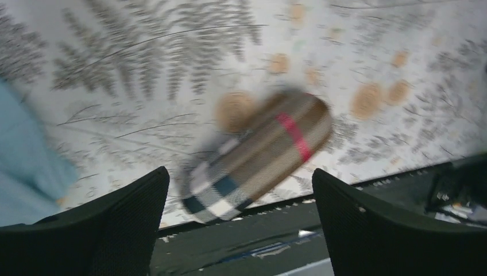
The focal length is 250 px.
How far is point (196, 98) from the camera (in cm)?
20.6
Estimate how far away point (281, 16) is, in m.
0.20
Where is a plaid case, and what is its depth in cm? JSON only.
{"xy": [258, 152], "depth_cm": 20.5}
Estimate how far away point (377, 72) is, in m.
0.25
